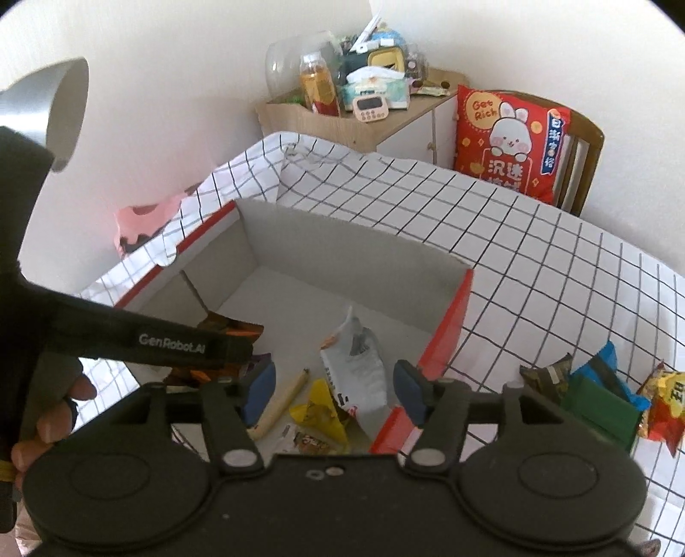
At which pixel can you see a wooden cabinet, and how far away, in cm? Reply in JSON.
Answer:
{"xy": [364, 128], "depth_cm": 56.5}

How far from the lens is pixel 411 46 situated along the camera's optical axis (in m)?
0.792

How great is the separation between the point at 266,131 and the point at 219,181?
0.818ft

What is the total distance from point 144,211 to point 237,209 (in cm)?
37.2

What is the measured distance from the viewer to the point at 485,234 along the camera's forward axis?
0.394 meters

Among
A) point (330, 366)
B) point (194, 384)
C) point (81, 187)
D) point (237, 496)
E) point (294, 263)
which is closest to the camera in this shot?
point (237, 496)

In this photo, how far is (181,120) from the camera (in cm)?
57.4

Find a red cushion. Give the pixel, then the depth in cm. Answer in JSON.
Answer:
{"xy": [509, 137], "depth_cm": 74.6}

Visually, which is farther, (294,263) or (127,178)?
(127,178)

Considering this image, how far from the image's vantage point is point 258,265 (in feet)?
1.380

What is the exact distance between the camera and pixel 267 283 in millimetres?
399

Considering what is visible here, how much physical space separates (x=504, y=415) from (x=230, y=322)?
29.4 cm

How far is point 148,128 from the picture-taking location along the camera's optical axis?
20.70 inches

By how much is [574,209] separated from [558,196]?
0.070 meters

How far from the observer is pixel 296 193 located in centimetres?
53.7

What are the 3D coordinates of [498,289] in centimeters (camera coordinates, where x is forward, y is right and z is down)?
(33.3, 18.6, -0.3)

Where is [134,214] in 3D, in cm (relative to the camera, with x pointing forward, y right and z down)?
(55.9, -42.4, -16.2)

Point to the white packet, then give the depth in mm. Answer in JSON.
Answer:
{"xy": [355, 368], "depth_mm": 258}

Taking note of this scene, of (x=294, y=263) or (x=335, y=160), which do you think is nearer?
(x=294, y=263)

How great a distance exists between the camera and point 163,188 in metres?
0.618
